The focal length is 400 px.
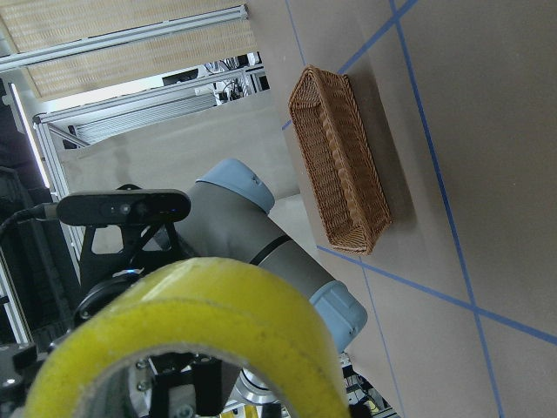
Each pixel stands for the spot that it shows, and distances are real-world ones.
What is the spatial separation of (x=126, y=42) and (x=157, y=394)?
123.0 cm

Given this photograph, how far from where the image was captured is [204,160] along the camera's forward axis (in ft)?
5.430

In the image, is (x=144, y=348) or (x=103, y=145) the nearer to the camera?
(x=144, y=348)

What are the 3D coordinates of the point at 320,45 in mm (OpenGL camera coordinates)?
(84, 314, -777)

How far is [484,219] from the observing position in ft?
1.531

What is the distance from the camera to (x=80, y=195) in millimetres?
285

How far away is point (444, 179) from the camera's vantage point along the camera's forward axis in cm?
52.1

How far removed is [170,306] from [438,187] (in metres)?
0.502

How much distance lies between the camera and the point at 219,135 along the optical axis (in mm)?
1667

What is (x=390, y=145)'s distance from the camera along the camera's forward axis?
0.632m

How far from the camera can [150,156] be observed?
64.34 inches

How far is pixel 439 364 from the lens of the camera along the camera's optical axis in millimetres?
691

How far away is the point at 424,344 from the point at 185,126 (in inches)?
50.13

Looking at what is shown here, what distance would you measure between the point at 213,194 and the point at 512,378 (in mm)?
439

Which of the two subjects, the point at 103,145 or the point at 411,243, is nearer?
the point at 411,243

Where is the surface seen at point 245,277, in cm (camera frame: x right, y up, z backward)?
(-1.0, -2.1, -12.4)

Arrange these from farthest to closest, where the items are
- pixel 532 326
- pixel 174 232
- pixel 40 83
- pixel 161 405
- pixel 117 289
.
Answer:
pixel 40 83 → pixel 532 326 → pixel 174 232 → pixel 117 289 → pixel 161 405

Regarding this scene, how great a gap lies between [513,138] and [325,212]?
492mm

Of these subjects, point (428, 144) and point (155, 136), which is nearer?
point (428, 144)

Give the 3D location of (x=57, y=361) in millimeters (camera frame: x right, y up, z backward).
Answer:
(-58, -40, -106)

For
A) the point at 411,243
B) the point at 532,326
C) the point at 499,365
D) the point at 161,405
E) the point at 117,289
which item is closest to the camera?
the point at 161,405

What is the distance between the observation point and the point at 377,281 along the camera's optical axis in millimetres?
858

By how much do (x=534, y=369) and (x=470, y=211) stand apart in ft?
0.638
